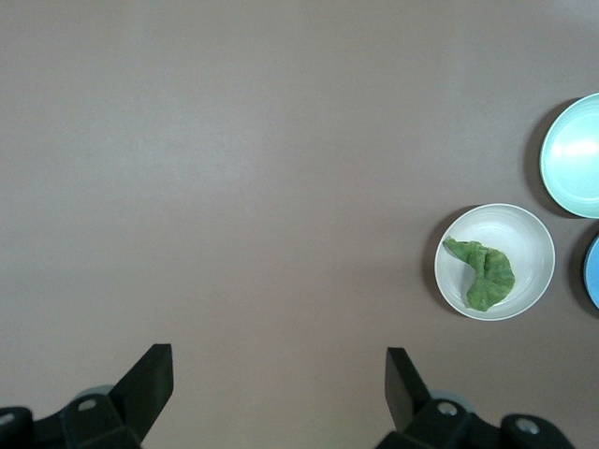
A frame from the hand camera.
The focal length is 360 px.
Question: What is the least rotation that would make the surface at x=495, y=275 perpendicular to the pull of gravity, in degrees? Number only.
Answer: 12

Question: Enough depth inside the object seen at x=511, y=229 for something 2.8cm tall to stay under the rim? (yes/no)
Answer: No.

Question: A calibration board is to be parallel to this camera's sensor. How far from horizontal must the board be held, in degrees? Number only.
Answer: 7

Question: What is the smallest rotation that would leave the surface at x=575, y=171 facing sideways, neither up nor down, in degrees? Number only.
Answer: 87

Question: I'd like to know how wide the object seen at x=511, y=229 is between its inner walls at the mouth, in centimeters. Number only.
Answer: 18.4

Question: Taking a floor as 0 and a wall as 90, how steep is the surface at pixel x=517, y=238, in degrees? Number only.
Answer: 11

